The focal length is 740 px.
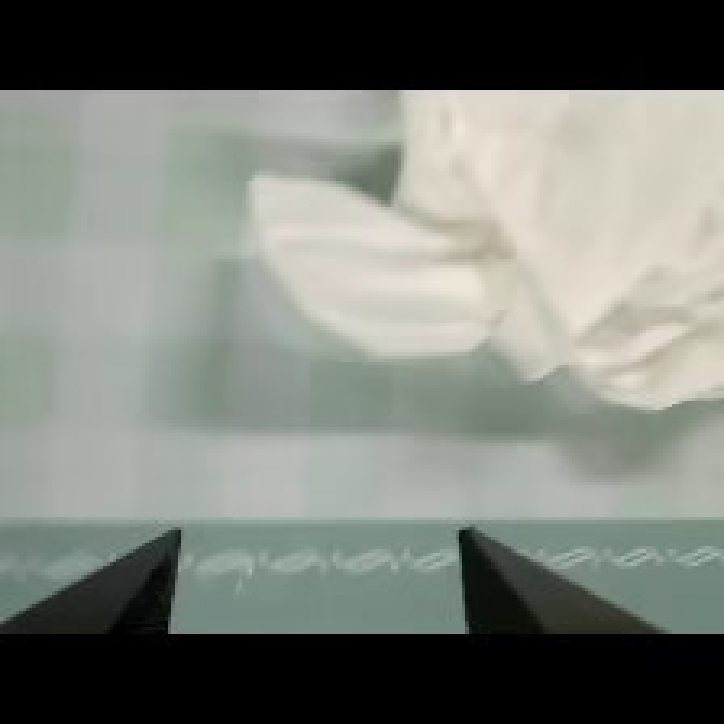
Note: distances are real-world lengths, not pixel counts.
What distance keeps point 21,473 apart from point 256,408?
0.12m

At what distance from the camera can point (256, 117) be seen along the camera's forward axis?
36.5 centimetres

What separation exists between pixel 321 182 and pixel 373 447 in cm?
13.6

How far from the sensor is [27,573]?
0.35 metres

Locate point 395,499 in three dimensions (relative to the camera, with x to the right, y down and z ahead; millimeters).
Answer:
(42, 50, 380)

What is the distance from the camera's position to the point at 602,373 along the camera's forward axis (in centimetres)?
39.0

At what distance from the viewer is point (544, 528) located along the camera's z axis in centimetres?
39.2

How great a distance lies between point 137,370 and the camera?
0.36m

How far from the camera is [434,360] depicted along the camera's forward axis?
38.2cm

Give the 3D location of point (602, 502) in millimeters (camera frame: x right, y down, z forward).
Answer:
(155, 54, 398)

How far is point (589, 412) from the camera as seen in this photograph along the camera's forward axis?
1.299 feet

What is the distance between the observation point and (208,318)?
1.197 ft

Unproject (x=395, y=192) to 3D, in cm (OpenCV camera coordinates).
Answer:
(4.1, -10.7, 37.6)

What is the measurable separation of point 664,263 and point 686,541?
0.15 m

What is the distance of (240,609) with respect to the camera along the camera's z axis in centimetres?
36.8

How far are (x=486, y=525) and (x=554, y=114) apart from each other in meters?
0.22

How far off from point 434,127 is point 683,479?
0.759ft

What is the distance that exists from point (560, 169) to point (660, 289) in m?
0.08
